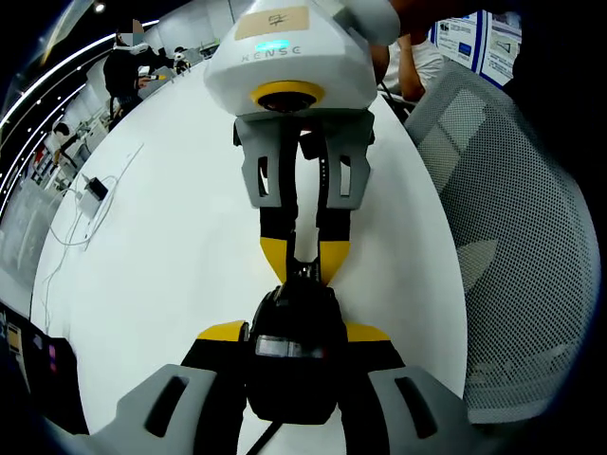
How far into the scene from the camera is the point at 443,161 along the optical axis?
0.220 m

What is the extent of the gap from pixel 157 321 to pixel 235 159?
23.4 cm

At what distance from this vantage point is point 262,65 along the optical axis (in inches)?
1.91

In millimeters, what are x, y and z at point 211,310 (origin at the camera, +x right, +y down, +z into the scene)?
(-81, 75, 165)

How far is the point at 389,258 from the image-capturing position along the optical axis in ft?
0.579

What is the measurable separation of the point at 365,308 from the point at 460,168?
0.219 meters

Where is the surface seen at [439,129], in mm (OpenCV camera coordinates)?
(212, -152, 217)

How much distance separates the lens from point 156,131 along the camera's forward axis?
39.7cm

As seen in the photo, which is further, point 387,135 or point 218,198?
point 387,135

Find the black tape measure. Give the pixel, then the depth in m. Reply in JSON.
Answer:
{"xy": [288, 375], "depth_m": 0.067}

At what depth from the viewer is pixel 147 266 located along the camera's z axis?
193 millimetres

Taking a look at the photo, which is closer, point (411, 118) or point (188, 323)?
point (188, 323)

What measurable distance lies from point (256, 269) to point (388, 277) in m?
0.123

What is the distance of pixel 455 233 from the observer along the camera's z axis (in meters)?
0.201

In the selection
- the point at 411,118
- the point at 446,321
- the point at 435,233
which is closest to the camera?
the point at 446,321

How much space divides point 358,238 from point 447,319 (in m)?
0.126

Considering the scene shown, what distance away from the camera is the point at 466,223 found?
0.185 meters

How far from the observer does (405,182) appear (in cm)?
21.9
